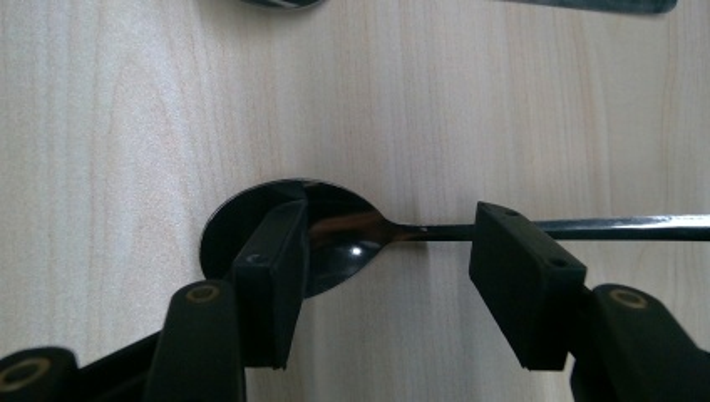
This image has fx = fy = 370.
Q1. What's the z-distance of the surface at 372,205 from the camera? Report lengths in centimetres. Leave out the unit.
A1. 12

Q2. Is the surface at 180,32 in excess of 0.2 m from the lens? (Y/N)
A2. N

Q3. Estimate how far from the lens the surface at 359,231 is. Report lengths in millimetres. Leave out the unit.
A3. 96

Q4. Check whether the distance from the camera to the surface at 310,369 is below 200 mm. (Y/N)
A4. Y

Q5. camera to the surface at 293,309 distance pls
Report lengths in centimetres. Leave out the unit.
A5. 8

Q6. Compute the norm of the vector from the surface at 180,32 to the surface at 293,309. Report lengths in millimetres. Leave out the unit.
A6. 83

